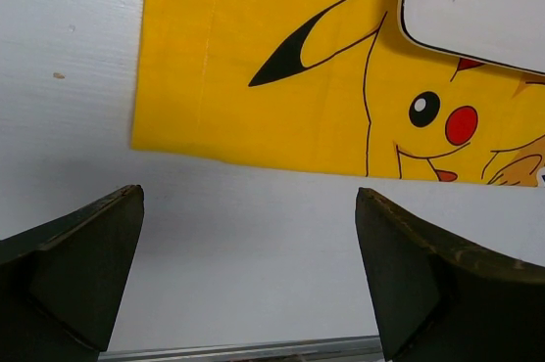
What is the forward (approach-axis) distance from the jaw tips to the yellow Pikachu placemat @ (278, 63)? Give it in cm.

about 13.3 centimetres

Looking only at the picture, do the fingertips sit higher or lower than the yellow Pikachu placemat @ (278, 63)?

lower

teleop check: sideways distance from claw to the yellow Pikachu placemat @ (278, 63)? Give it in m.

right 0.016 metres

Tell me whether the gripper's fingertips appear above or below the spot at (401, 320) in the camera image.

above

